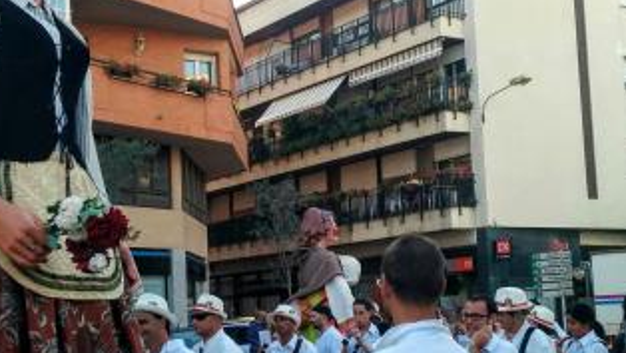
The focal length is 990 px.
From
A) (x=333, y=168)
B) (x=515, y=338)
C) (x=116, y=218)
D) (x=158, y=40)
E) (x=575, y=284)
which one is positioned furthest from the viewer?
(x=333, y=168)

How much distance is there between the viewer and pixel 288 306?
10.5 m

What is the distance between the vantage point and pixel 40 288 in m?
2.48

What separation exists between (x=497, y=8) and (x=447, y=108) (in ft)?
13.9

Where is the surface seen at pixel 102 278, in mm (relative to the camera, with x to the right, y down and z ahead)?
(-570, 276, 2666)

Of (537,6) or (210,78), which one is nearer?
(210,78)

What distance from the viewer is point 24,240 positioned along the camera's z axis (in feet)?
7.86

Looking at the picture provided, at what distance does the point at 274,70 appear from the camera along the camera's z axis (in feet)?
150

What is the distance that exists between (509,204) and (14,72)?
34.0 metres

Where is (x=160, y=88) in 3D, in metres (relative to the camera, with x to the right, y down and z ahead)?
(-4.01, -2.31, 26.04)

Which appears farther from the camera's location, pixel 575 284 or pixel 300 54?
pixel 300 54

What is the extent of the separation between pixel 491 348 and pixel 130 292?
4.88m

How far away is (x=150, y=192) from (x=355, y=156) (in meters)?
14.4

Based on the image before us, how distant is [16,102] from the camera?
8.81ft

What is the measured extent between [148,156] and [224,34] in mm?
5545

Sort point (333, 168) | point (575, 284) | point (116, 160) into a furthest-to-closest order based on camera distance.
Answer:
point (333, 168) → point (575, 284) → point (116, 160)

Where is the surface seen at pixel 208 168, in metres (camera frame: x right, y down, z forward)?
(-3.59, -0.27, 33.83)

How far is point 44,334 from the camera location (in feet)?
7.99

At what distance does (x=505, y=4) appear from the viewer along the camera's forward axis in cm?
3664

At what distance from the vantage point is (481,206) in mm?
35203

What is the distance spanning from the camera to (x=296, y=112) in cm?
4152

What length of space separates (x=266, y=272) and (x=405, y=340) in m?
41.0

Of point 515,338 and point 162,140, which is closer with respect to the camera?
point 515,338
